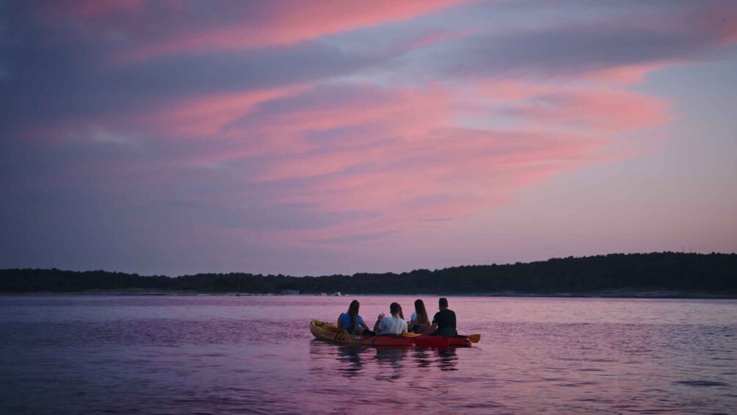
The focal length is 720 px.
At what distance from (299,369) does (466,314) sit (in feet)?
164

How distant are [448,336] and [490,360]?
4.45 meters

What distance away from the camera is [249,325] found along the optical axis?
4947 centimetres

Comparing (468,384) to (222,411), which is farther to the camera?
(468,384)

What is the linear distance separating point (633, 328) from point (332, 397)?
34.3 meters

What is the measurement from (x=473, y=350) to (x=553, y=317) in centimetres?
3612

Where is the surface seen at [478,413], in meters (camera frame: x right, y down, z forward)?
(2.35, 4.40, 15.32)

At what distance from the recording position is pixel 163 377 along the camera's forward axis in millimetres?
20984

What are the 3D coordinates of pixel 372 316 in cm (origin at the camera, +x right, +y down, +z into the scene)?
(38, 1042, 6812)

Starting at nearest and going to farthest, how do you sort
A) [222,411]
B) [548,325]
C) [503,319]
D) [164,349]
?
[222,411]
[164,349]
[548,325]
[503,319]

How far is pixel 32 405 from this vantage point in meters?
16.2

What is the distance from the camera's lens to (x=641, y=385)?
19.7m

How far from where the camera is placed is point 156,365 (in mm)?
24266

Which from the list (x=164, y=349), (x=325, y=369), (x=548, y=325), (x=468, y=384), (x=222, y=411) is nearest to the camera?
(x=222, y=411)

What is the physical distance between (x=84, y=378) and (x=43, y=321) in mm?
35854

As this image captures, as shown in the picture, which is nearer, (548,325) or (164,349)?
(164,349)

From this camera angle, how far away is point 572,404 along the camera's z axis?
651 inches

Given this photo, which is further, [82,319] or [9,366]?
[82,319]

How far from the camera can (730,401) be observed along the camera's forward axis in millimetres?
16906

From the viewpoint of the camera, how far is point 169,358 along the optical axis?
26.6 meters

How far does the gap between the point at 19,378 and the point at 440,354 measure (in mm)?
15466

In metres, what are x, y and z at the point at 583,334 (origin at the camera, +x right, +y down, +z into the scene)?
(12.43, 7.35, 41.41)

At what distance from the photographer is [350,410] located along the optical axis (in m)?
15.3
